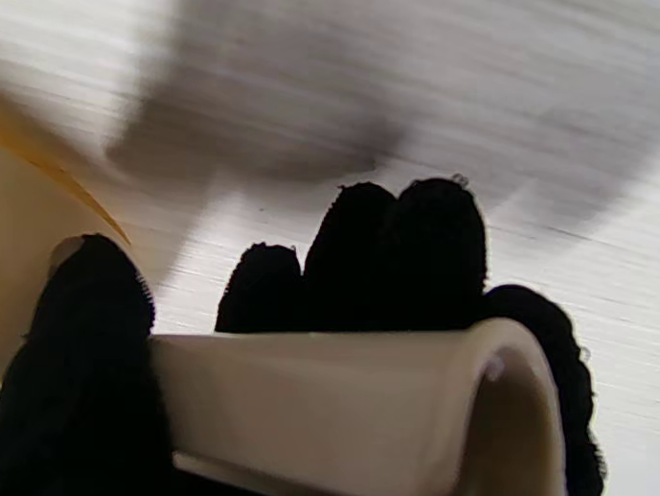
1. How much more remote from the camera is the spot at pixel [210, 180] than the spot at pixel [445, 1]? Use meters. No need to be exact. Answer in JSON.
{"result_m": 0.05}
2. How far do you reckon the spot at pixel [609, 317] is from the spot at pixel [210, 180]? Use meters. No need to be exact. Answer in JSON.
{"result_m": 0.13}
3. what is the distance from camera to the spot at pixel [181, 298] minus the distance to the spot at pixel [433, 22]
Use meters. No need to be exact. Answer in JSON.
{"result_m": 0.12}
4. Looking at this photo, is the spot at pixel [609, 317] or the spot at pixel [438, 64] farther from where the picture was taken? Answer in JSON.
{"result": "spot at pixel [609, 317]"}
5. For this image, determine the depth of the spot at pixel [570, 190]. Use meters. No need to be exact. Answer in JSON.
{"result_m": 0.11}
